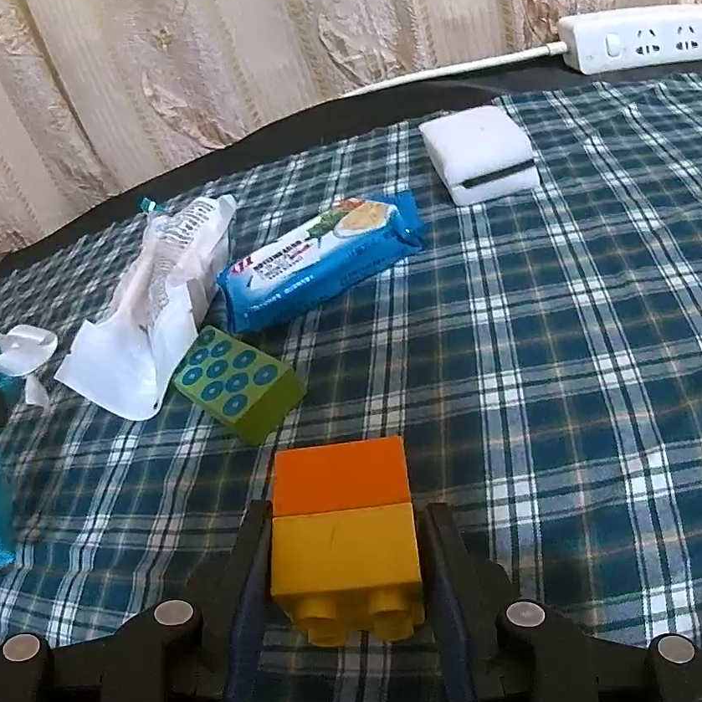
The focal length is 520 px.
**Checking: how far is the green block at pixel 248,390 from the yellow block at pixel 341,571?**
9.6 centimeters.

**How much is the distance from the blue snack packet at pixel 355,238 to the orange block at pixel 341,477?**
12.6 centimeters.

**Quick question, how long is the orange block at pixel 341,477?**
3.0 centimeters.

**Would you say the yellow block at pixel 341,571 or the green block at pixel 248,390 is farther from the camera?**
The green block.

